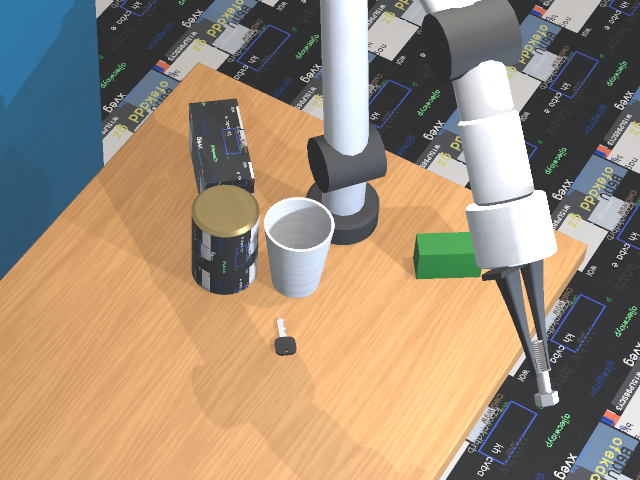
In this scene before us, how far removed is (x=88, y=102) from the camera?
256.3 centimetres

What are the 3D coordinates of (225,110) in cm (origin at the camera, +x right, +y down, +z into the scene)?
(-10.9, -14.9, 225.7)

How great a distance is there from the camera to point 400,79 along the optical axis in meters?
3.249

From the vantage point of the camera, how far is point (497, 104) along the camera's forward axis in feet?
5.735

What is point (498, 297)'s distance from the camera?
219.9cm

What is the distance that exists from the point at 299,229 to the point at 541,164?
1044mm

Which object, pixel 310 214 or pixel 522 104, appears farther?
pixel 522 104

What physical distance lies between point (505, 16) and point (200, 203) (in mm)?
506

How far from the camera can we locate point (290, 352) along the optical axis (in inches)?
83.93

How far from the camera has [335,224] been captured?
2.209 metres

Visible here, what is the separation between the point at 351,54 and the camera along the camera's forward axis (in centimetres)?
205.8

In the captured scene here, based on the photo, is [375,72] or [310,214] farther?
[375,72]

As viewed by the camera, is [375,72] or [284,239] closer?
[284,239]

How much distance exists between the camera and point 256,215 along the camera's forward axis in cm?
211.5

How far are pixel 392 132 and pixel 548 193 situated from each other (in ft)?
0.895

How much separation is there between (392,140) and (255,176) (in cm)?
89.3

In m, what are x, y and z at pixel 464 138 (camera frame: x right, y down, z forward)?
(0.130, -0.091, 1.762)
